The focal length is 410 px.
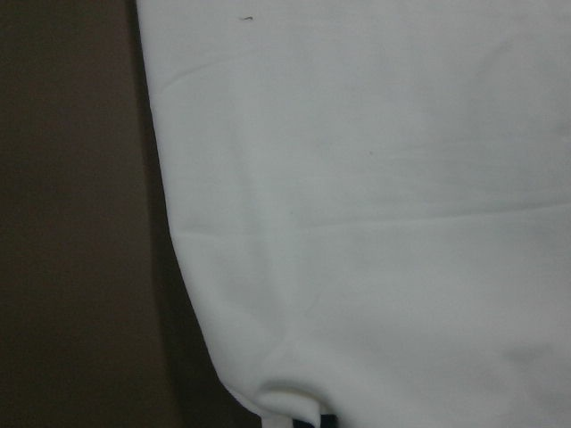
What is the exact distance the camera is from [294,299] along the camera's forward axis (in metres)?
0.189

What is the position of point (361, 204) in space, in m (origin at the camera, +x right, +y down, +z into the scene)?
(0.038, -0.006, 0.210)

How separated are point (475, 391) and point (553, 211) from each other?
112 mm

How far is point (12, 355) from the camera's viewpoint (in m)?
0.161

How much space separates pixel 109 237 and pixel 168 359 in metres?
0.058

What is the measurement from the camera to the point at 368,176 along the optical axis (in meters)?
0.215

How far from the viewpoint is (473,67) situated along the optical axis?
0.820 feet

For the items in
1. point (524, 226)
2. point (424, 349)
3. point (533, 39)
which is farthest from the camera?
point (533, 39)

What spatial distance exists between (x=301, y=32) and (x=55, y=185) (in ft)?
0.487

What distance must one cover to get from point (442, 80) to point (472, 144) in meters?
0.042

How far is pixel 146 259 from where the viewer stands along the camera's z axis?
18.1cm

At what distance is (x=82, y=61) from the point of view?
20.0cm

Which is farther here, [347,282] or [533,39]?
[533,39]

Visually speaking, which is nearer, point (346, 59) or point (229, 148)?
point (229, 148)

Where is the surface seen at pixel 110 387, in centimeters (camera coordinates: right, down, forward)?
(-7.0, 6.8, 16.5)

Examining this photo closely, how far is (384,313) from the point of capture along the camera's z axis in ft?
0.644

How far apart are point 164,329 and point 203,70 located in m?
0.127

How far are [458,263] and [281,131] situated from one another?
11.3 centimetres

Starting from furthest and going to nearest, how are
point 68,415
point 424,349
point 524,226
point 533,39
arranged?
point 533,39, point 524,226, point 424,349, point 68,415

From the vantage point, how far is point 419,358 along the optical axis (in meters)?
0.194

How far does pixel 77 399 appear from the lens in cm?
16.1

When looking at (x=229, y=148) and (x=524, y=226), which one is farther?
(x=524, y=226)

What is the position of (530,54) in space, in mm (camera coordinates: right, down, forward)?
(155, -103, 262)
